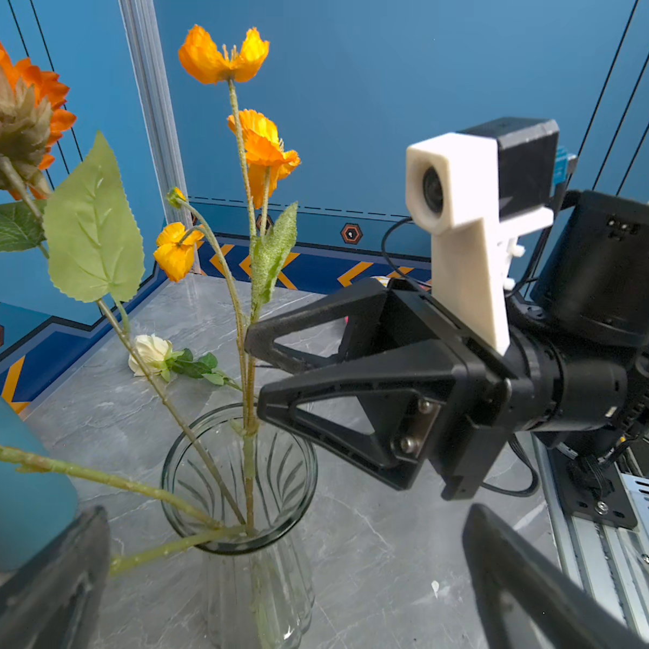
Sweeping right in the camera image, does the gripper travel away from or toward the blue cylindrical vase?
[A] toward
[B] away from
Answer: [B] away from
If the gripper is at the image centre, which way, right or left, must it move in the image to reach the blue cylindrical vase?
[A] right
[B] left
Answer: [B] left
